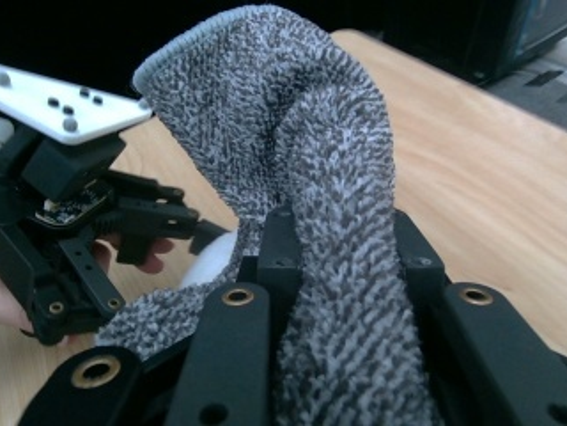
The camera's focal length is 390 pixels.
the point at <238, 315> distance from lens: 6.8 centimeters
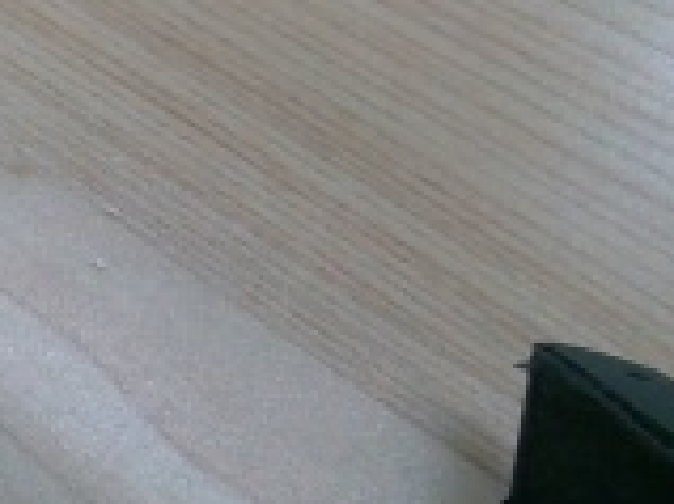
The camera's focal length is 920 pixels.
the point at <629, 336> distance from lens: 12.4 centimeters
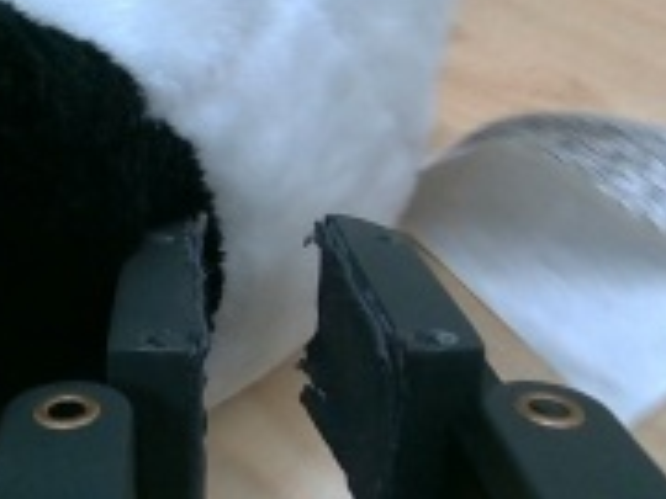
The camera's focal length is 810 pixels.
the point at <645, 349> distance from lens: 16.9 centimeters
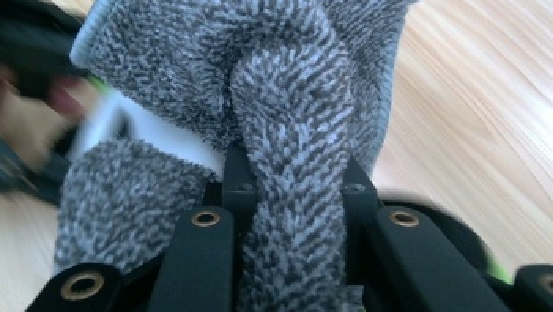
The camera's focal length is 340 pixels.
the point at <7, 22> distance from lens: 15.6 centimeters
